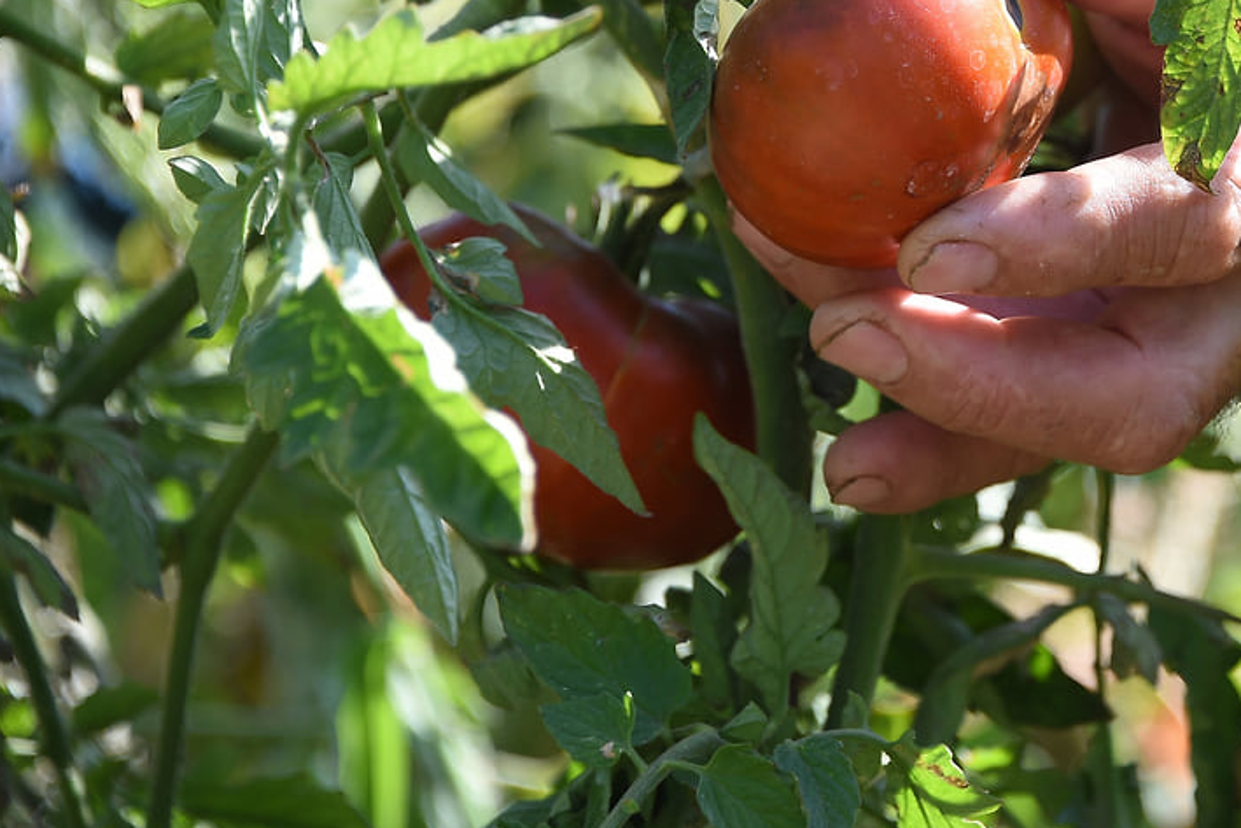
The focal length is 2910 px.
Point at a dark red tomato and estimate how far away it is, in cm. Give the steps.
Pixel: (631, 384)
Edge pixels: (518, 207), (708, 554)
Apparent size = √((708 - 518)² + (554 - 207)²) = 396 px
Actual size ≈ 8.1 cm
Distance = focal length · actual size / apparent size = 2910 · 8.1 / 396 = 59.5 cm
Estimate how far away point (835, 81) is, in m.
0.485
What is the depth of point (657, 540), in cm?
60.0
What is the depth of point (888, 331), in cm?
49.4
